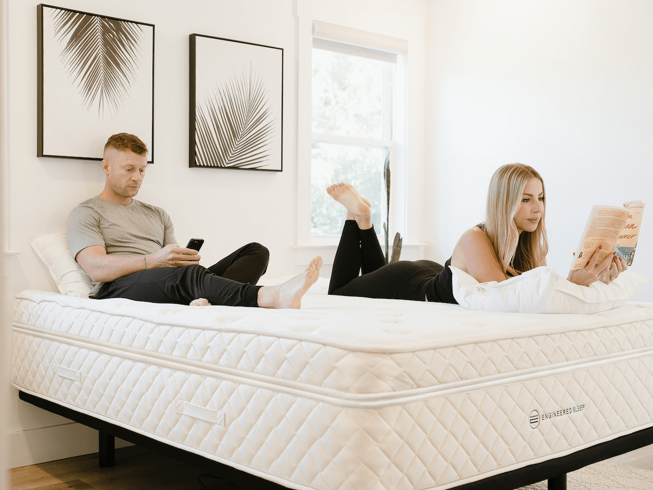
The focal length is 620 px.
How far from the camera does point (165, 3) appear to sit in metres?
3.24

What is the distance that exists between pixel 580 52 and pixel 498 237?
1.88 meters

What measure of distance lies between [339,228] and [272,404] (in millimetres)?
2830

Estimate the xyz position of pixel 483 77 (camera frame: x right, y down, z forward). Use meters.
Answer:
(1.06, -1.12, 4.16)

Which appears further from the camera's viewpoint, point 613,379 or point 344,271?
point 344,271

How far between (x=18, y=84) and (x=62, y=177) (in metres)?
0.44

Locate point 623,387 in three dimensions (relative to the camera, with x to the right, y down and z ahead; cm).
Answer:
(87, 42, 182)

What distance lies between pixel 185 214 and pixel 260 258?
2.48 feet

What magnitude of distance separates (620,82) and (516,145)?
29.0 inches

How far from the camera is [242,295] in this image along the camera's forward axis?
2158 mm

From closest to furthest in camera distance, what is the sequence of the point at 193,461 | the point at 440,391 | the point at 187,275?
1. the point at 440,391
2. the point at 193,461
3. the point at 187,275

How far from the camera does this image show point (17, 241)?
2.75m

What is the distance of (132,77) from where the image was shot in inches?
121

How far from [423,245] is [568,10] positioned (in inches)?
70.5

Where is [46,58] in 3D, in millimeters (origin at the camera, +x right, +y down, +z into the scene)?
(-1272, -847, 2808)

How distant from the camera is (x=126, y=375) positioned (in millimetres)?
1892

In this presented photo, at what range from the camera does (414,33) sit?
4514 millimetres

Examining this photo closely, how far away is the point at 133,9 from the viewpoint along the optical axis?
3.13 meters

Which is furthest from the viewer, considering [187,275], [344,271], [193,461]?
[344,271]

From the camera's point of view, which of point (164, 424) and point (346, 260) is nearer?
point (164, 424)

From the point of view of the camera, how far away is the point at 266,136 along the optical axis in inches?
144

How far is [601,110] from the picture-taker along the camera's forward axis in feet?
11.4

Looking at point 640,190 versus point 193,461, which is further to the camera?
point 640,190
